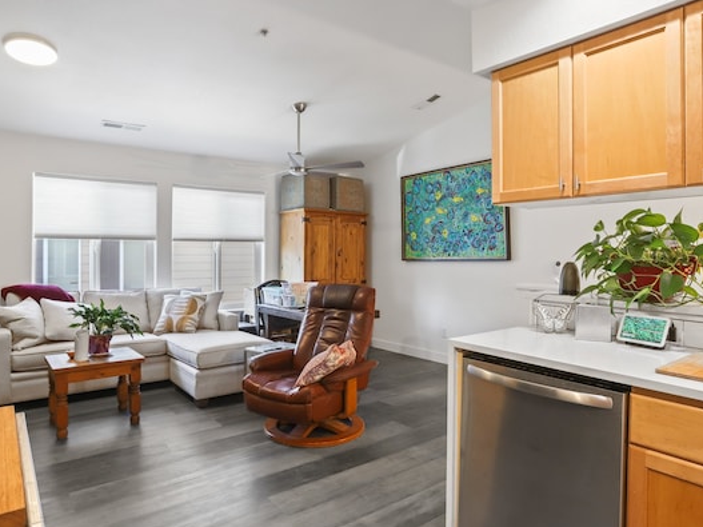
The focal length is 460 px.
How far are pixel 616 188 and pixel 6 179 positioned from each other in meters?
5.31

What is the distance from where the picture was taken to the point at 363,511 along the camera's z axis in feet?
7.94

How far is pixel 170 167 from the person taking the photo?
5544 millimetres

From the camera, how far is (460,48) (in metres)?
3.98

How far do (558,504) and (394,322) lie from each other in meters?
4.78

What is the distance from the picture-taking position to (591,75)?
2025 mm

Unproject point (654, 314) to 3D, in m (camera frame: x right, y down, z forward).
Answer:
(1.25, 0.21, 1.96)

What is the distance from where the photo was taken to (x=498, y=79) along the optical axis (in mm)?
2341

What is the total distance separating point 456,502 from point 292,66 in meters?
3.40

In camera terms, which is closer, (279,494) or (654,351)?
(654,351)

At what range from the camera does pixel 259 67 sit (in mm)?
3796

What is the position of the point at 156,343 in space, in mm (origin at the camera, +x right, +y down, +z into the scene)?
(-1895, 772, 4432)

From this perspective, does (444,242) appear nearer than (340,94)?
No

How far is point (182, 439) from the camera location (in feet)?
10.7

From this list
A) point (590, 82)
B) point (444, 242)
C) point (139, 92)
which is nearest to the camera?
point (590, 82)

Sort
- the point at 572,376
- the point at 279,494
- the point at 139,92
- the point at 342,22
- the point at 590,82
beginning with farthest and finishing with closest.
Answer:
the point at 139,92 → the point at 342,22 → the point at 279,494 → the point at 590,82 → the point at 572,376

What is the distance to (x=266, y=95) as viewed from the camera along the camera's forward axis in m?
4.32

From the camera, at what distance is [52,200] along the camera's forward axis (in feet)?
15.8

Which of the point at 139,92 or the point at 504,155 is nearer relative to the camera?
the point at 504,155

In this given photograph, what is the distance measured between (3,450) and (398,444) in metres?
2.75

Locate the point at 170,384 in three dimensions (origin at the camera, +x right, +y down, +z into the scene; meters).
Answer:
(-1.84, 1.22, 4.64)

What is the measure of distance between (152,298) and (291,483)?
10.2 feet

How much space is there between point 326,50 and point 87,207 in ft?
10.7
